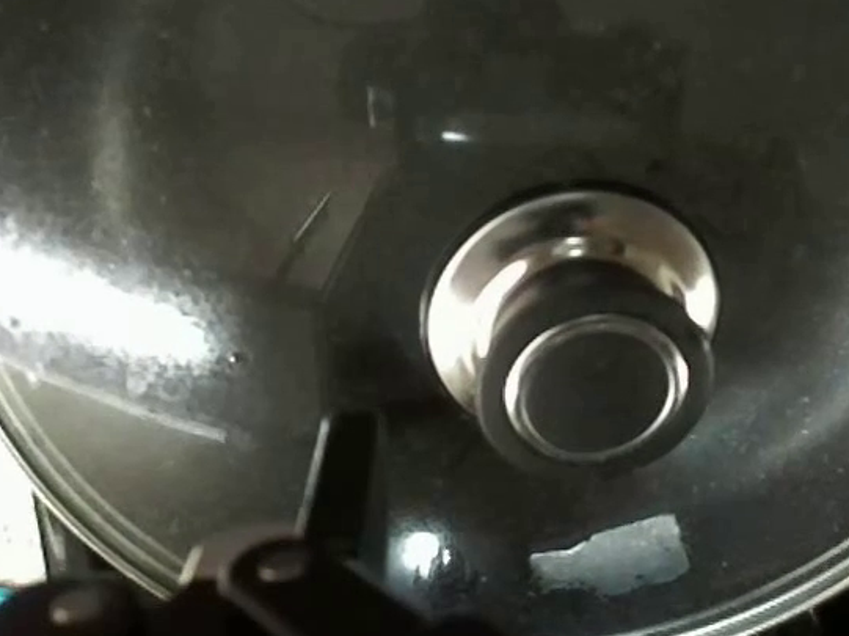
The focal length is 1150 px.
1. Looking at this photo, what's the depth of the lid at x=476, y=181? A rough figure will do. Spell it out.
Twenty-three centimetres.
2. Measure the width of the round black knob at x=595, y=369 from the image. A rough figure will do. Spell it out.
Four centimetres.
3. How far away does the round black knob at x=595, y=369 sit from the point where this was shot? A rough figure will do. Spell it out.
Twenty-one centimetres.
